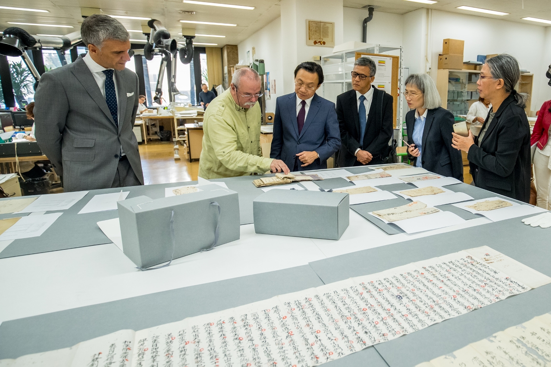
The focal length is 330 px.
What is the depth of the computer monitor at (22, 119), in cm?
582.0
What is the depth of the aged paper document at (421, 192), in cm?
165.0
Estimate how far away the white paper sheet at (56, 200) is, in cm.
161.6
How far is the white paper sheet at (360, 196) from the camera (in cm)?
159.8
